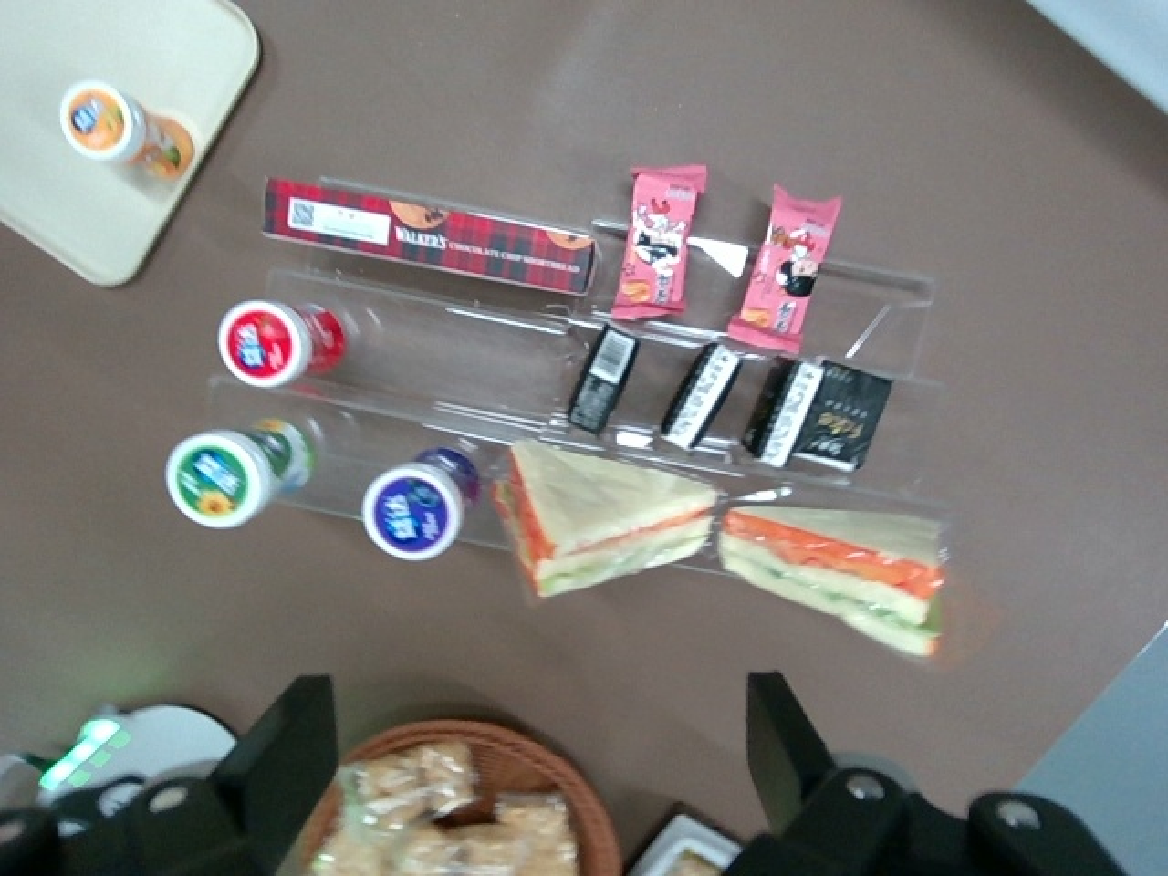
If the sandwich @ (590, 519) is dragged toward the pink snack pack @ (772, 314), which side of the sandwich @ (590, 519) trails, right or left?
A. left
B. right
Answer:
A
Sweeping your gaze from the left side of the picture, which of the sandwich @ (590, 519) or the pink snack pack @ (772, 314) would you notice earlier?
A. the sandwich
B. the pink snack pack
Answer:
A
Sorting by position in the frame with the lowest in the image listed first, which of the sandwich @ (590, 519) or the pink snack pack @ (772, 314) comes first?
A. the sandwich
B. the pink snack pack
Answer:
A
